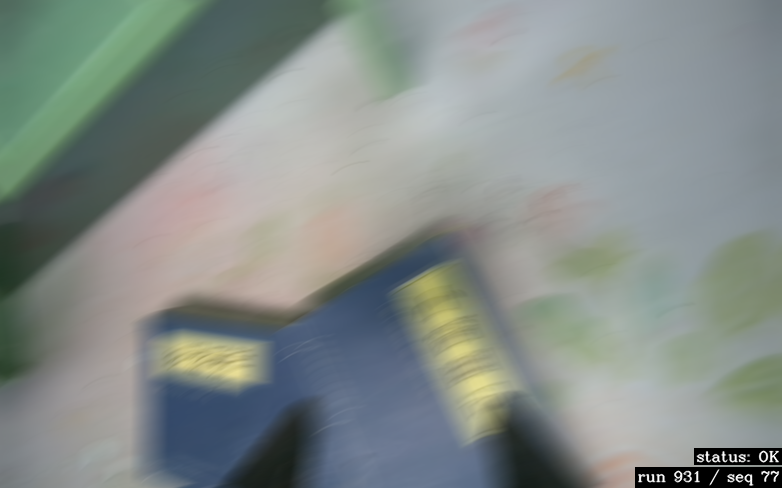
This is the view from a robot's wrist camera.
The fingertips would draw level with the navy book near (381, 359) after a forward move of 0.066 m.
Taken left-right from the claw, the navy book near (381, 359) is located 0.008 m left.
